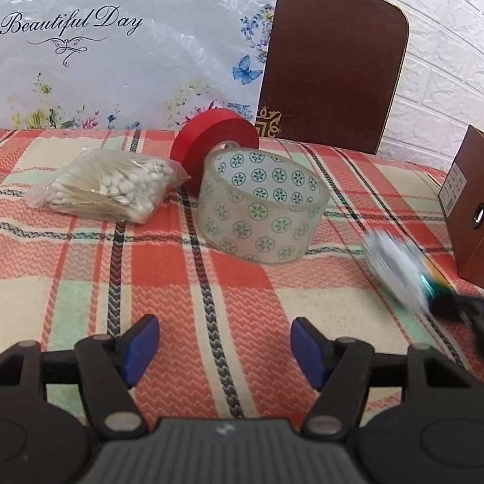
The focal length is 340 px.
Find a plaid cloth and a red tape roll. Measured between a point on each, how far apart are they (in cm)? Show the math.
Plaid cloth: pixel (4, 270), depth ~ 16.0 cm
Red tape roll: pixel (215, 142), depth ~ 23.4 cm
Gap across the image ~ 14.3 cm
Depth gap = 23.4 - 16.0 = 7.4 cm
Distance = sqrt(gap across the image**2 + depth gap**2) = sqrt(14.3**2 + 7.4**2) = 16.1 cm
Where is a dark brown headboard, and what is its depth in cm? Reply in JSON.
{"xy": [330, 55], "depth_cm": 36.7}
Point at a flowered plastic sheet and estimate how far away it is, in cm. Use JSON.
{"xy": [87, 40], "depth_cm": 30.1}
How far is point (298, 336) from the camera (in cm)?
12.3
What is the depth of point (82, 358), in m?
0.080
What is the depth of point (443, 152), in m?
0.518
